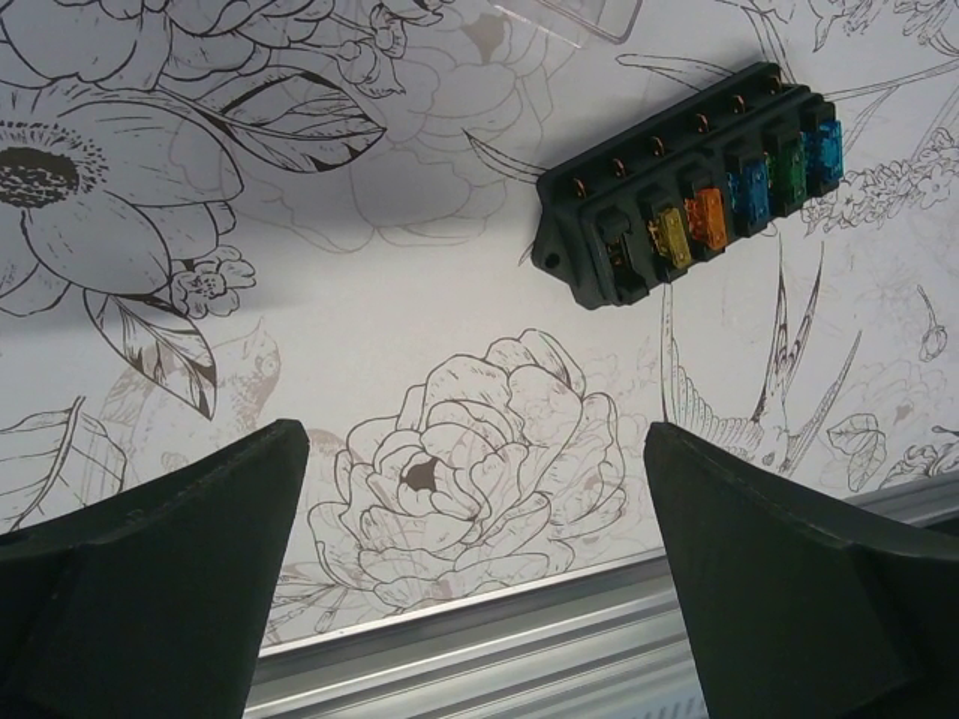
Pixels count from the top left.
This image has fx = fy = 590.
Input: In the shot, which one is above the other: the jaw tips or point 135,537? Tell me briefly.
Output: The jaw tips appear above point 135,537 in the shot.
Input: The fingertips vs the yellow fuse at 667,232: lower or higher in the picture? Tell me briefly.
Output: In the picture, the fingertips appear lower than the yellow fuse at 667,232.
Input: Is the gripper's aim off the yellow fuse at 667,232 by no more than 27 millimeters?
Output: No.
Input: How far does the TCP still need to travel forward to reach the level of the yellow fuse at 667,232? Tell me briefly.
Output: To be level with the yellow fuse at 667,232, the gripper must still advance 2.4 inches.
